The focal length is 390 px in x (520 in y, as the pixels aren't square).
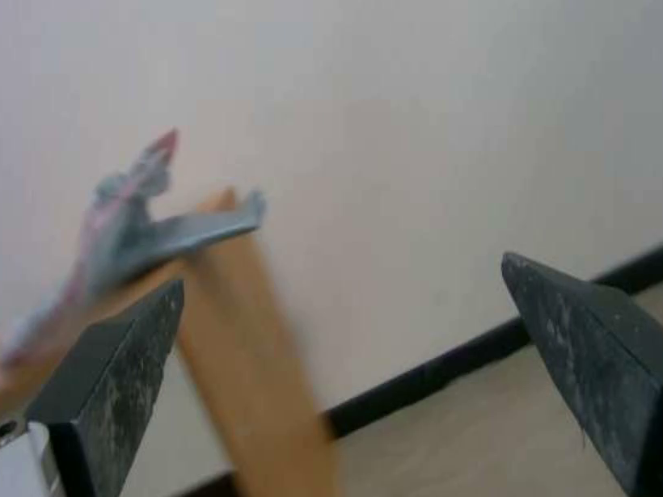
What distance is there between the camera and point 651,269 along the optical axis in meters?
0.741

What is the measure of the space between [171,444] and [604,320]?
401 millimetres

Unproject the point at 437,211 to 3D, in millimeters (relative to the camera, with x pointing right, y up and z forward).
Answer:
(182, 49, 691)

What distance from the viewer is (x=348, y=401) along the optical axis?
0.786 m

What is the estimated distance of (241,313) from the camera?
523 mm

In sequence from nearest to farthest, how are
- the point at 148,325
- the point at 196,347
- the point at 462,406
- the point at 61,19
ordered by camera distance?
the point at 148,325 → the point at 196,347 → the point at 61,19 → the point at 462,406

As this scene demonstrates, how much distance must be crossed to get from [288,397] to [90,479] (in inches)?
21.53

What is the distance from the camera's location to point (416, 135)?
65.6 centimetres

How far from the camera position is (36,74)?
1.973ft

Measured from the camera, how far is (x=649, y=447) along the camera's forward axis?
76mm

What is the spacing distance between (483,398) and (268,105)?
0.542 metres

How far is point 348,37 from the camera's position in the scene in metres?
0.610

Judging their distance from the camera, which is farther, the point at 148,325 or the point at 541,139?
the point at 541,139

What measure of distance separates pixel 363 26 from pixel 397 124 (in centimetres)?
12.9

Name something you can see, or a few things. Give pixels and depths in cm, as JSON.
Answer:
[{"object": "garbage bag", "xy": [143, 231], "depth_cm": 42.0}]

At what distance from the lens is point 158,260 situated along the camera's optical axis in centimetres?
40.5

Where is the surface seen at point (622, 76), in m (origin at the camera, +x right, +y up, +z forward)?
(0.468, 0.209, 0.645)

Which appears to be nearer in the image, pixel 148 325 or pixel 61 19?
pixel 148 325
